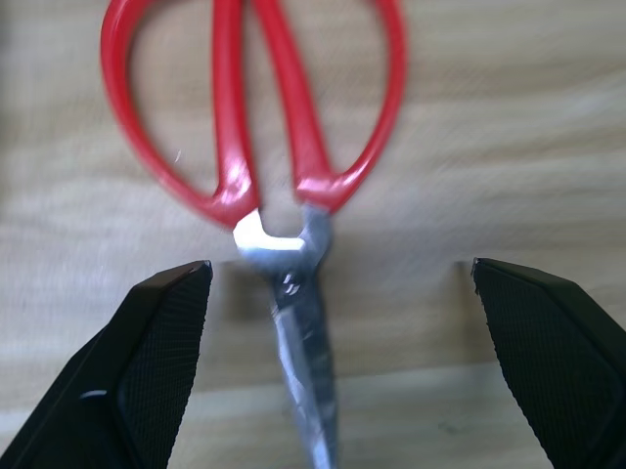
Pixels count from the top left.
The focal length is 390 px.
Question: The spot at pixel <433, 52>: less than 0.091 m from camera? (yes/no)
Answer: No

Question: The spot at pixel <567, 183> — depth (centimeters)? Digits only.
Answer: 11.2

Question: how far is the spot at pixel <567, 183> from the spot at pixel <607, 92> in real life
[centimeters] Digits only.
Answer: 3.0

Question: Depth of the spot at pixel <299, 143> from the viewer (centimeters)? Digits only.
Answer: 11.2

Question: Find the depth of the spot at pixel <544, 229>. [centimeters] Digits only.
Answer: 11.2

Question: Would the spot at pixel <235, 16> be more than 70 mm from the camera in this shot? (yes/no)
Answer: Yes

